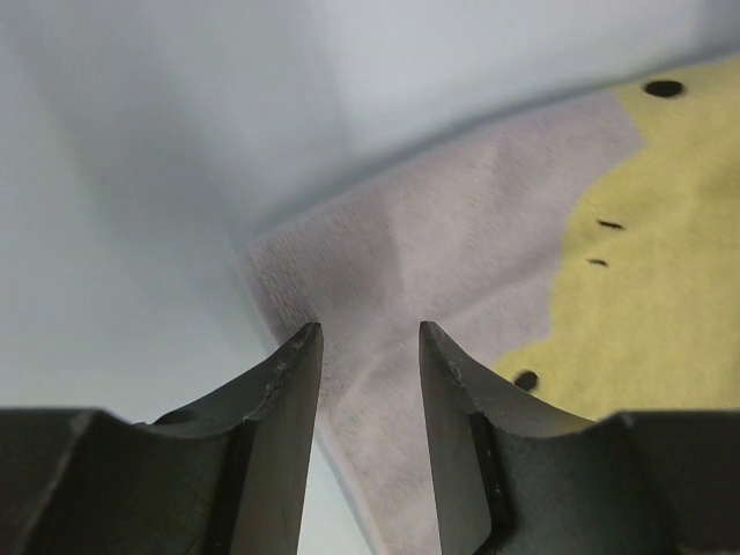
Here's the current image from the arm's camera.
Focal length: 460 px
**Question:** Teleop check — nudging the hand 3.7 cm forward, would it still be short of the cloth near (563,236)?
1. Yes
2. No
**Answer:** 1. Yes

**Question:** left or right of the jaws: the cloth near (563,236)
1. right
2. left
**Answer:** 1. right

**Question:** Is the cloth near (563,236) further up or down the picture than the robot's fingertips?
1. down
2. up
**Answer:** 2. up

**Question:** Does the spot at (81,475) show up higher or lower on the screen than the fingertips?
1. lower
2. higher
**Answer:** 1. lower

